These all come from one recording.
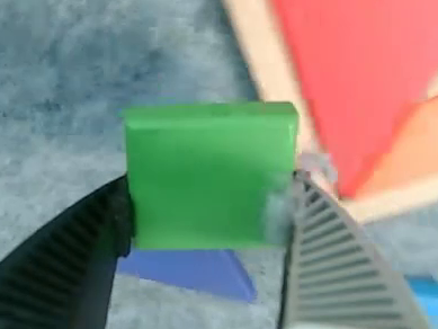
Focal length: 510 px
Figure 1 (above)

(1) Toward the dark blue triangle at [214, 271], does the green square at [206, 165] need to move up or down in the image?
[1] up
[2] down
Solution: 2
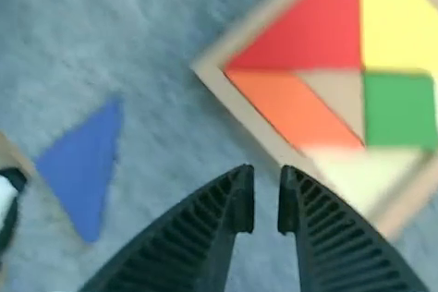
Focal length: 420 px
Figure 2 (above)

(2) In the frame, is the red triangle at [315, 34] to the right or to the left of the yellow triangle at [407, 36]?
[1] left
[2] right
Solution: 1
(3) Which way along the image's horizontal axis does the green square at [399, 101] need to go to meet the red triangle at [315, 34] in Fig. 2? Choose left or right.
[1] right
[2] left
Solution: 2
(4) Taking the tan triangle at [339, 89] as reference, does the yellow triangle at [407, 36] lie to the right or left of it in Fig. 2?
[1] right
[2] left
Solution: 1
